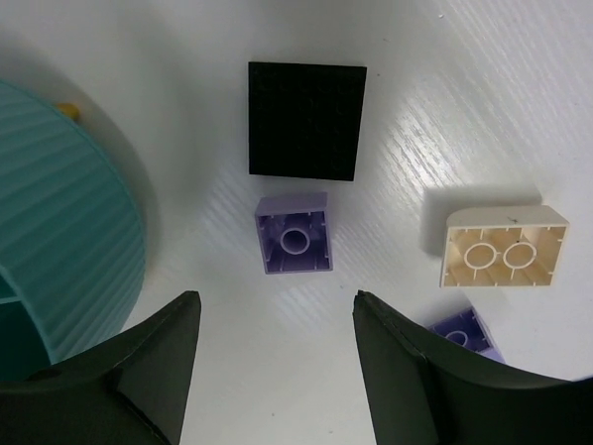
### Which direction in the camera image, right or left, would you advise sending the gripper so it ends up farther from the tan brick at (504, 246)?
Left.

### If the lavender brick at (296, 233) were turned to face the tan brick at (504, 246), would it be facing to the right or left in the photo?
Right.

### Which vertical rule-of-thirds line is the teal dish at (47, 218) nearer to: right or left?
Left.

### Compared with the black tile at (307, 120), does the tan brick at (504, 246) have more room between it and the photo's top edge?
Yes.

